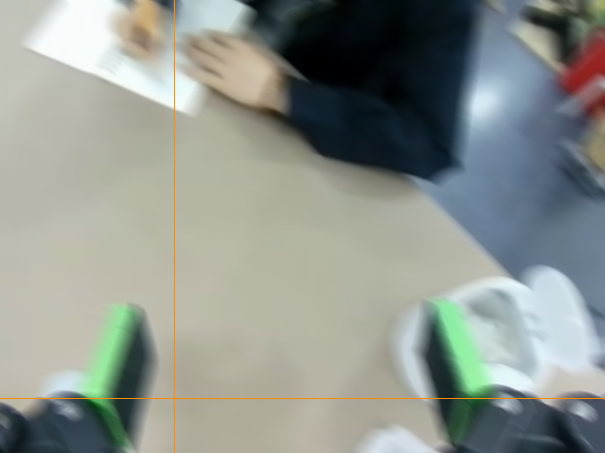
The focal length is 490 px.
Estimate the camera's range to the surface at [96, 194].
Maybe 58.1 cm.
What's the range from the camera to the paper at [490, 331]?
Maybe 55.9 cm.
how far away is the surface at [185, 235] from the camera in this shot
It's about 58.8 cm away.
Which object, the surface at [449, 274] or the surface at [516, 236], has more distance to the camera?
The surface at [516, 236] is further away.
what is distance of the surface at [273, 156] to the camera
It's about 63.8 cm away.
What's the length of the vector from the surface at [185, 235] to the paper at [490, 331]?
38.8 cm or so.
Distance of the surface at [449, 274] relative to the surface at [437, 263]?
~2.3 cm
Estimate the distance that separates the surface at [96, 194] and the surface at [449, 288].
About 47.1 cm.
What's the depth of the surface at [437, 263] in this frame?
Roughly 63.7 cm from the viewpoint.
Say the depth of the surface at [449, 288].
Its depth is about 63.1 cm.
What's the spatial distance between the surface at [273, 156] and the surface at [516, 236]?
My estimate is 135.0 cm.
